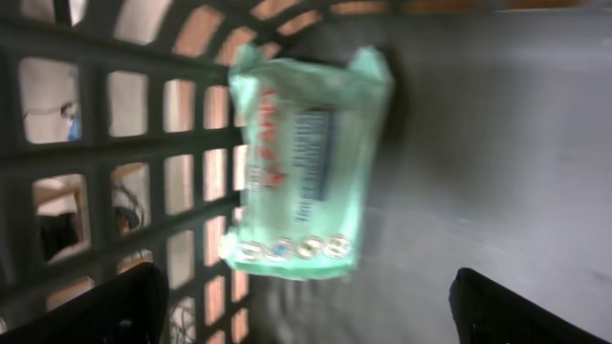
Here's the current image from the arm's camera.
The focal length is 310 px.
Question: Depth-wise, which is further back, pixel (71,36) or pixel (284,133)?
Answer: pixel (284,133)

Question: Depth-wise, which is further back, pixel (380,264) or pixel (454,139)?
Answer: pixel (380,264)

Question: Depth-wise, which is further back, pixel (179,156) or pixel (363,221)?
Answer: pixel (363,221)

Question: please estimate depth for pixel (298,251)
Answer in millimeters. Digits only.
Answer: 150

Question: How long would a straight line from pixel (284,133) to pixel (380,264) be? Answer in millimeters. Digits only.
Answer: 102

